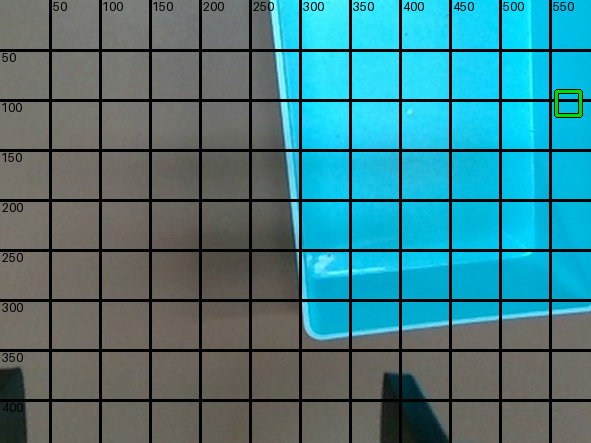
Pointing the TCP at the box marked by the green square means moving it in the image up.
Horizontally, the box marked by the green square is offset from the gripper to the right.
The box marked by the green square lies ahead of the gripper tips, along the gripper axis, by 33.5 centimeters.
